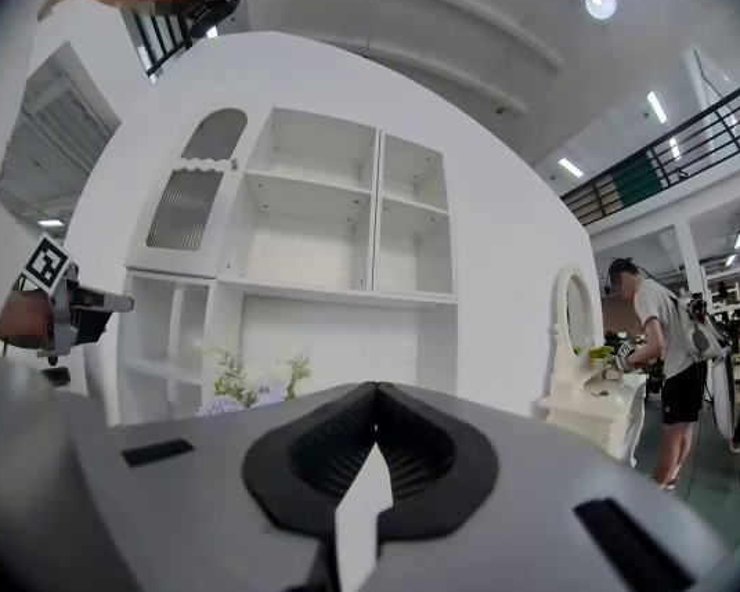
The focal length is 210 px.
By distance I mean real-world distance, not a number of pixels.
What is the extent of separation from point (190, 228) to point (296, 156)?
55.4 centimetres

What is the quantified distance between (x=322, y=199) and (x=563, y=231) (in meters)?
1.862

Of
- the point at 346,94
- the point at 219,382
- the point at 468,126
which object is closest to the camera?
the point at 219,382

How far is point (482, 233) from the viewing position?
0.972 metres

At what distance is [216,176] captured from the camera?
0.467 metres

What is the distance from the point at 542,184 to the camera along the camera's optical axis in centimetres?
130.9

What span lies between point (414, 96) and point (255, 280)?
1.589 m

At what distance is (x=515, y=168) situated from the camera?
1.215 meters

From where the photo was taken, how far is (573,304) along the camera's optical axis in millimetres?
1139

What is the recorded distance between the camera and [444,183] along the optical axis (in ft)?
2.310

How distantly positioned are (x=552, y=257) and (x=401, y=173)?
121.1 cm

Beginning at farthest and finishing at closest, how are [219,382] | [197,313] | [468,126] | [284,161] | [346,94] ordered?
[468,126]
[346,94]
[284,161]
[197,313]
[219,382]

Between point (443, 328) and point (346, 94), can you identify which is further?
point (346, 94)

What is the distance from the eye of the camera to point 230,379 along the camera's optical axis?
0.259 meters

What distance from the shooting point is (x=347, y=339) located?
78.7 cm

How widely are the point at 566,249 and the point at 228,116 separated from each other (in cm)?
218.4

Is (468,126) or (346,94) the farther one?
(468,126)

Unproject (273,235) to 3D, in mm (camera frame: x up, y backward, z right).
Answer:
(223, -731, -365)

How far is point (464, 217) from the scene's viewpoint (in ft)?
3.125

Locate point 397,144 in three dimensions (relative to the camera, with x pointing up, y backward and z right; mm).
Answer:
(590, -696, 103)

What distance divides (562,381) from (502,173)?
1375 millimetres

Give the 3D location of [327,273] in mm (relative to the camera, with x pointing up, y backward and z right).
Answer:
(85, -769, -161)
